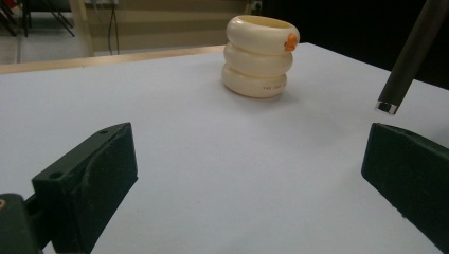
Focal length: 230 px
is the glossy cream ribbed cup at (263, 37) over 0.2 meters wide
no
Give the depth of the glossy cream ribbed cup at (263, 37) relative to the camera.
That's 0.287 meters.
